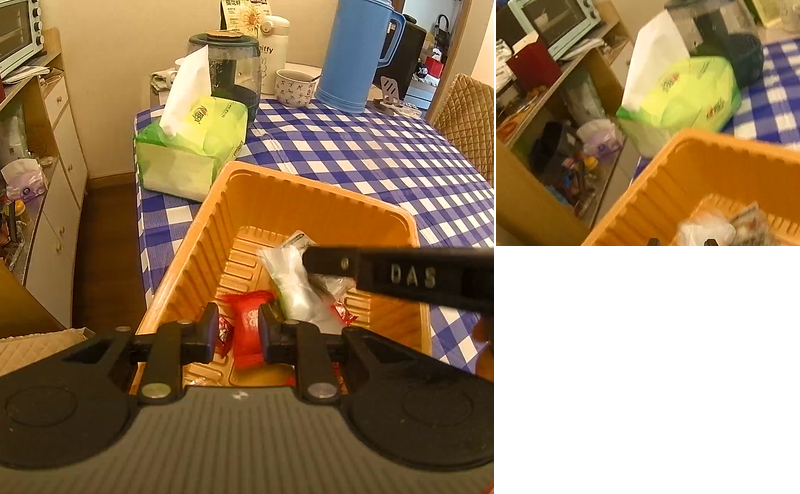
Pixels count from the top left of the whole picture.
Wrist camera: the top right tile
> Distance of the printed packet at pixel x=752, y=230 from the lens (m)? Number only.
0.20
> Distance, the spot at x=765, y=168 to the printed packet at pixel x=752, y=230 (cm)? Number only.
5
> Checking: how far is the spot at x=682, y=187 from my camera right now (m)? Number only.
0.27
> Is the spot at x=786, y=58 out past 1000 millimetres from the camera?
No
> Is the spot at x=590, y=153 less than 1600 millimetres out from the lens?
Yes
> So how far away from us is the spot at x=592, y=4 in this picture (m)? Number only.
1.19
